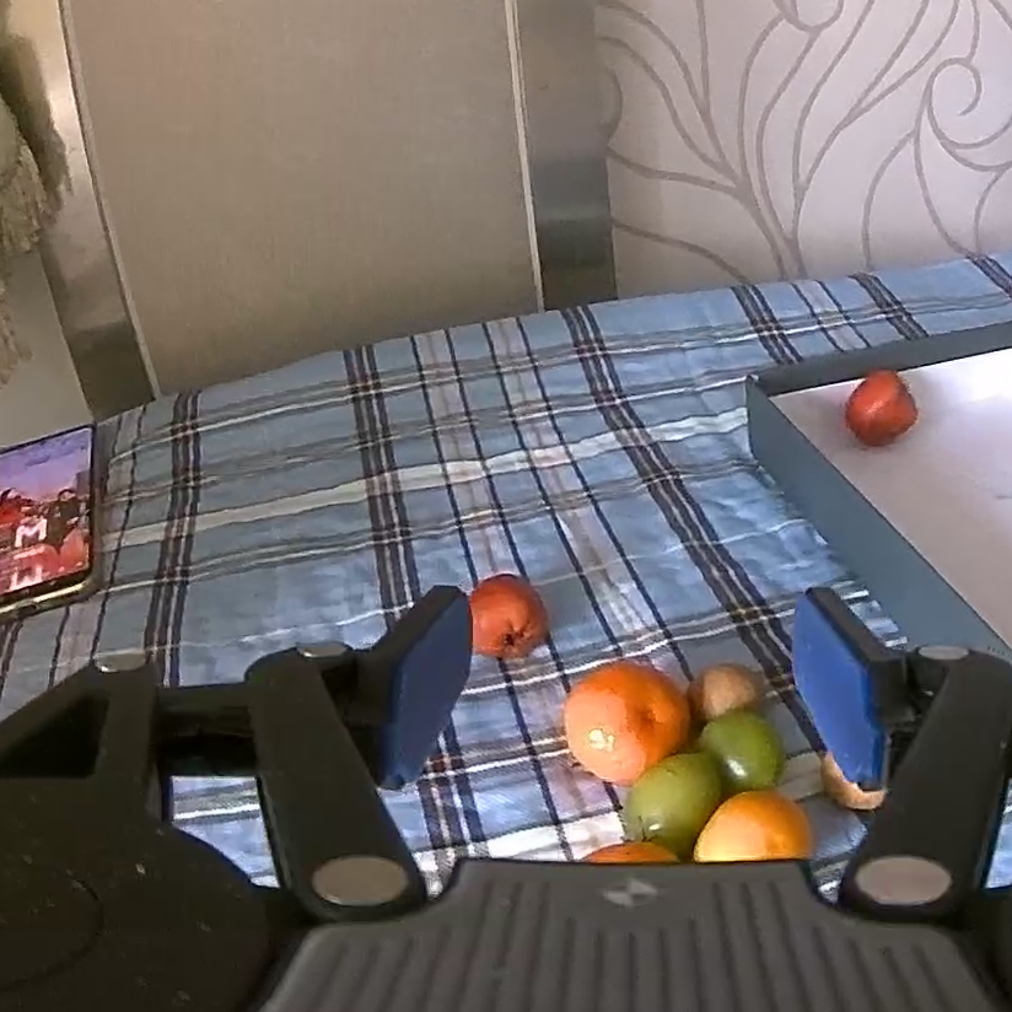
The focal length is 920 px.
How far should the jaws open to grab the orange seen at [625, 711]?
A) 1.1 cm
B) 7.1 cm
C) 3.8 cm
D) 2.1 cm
C
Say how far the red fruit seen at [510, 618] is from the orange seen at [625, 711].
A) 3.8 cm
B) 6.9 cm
B
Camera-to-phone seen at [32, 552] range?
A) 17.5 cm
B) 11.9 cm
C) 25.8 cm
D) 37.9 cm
D
